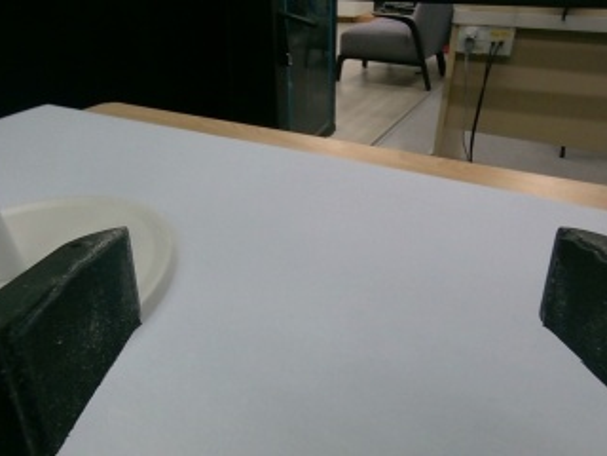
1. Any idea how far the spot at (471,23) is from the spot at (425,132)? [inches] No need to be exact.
45 in
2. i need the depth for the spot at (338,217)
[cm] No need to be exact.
35 cm
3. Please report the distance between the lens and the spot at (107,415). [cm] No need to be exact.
20 cm
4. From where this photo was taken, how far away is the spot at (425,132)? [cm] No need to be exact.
240 cm
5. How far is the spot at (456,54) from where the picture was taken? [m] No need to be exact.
1.36 m
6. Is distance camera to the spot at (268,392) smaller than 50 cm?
Yep
